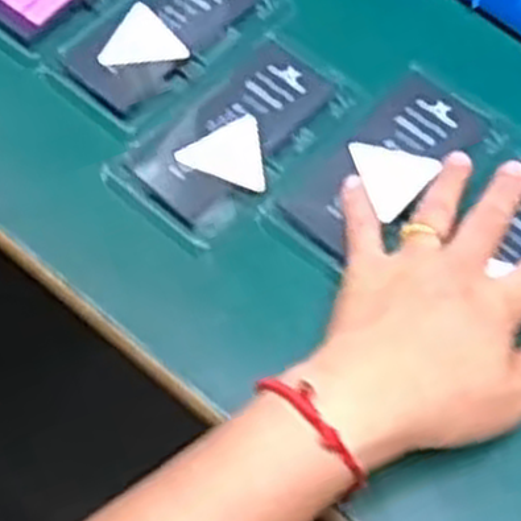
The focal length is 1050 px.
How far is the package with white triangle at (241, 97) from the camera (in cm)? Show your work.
Opposite edges: (157, 206), (317, 70)
Actual span ≈ 10.9 cm
Span in the image = sqrt((317 - 157)^2 + (206 - 70)^2) = 210 px
Depth = focal length * actual span / span in the image = 1050 * 10.9 / 210 = 54.5 cm
